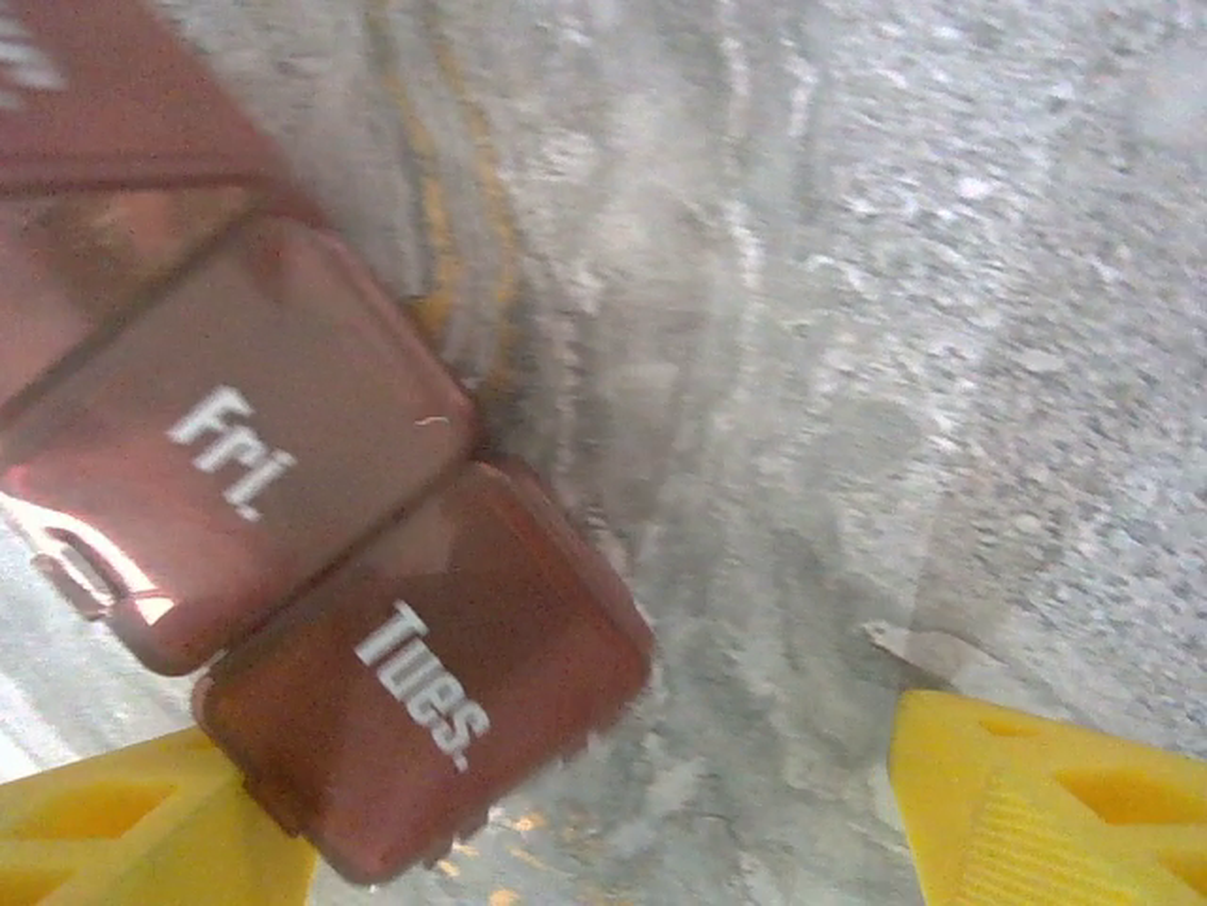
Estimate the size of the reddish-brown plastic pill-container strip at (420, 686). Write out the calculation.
Physical size: about 3.9 cm
Endpoints: (268, 807), (593, 551)
Apparent size = sqrt((593 - 268)^2 + (807 - 551)^2) = 414 px
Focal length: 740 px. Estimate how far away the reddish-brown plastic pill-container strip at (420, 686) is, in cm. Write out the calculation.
Depth = focal length * physical size / apparent size = 740 * 3.9 / 414 = 7.0 cm
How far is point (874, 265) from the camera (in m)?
0.09
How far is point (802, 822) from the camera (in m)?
0.10
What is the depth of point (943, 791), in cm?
8.1
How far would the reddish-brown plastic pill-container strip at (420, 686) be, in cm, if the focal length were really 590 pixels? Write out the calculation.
Depth = focal length * physical size / apparent size = 590 * 3.9 / 414 = 5.6 cm
